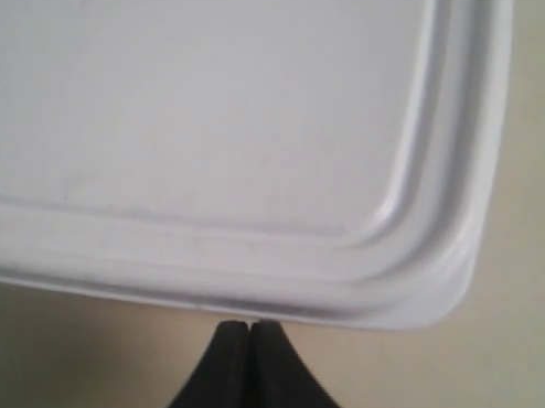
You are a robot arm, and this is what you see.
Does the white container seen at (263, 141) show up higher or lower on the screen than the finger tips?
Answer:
The white container seen at (263, 141) is higher in the shot.
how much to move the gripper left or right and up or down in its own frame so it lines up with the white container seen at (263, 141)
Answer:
Shift 0.005 m to the right and 0.035 m up.
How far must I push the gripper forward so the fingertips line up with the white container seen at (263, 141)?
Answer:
Close to 0.060 m.
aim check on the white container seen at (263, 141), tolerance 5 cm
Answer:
yes
